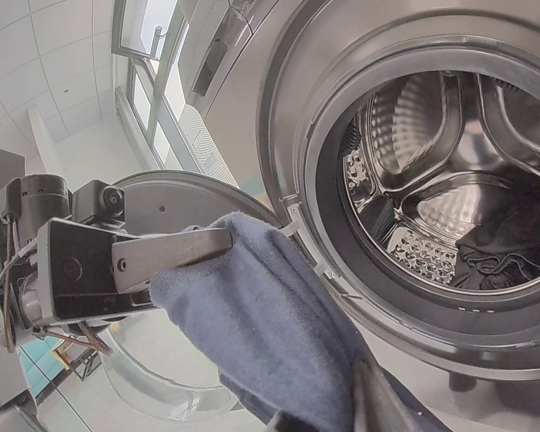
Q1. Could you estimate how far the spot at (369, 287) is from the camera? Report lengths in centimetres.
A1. 29.4 centimetres

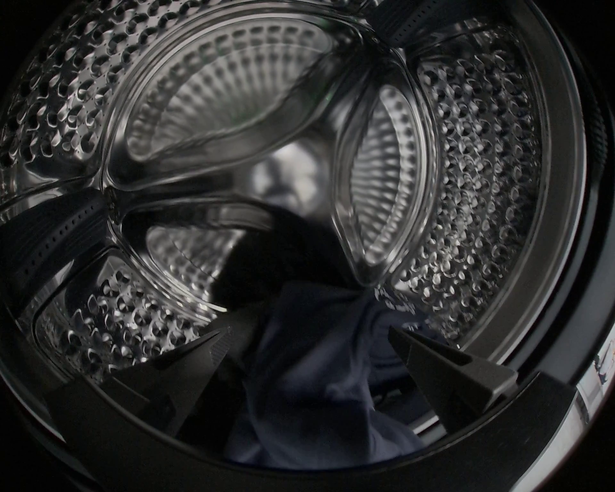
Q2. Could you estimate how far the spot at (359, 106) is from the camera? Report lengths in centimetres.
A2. 15.5 centimetres

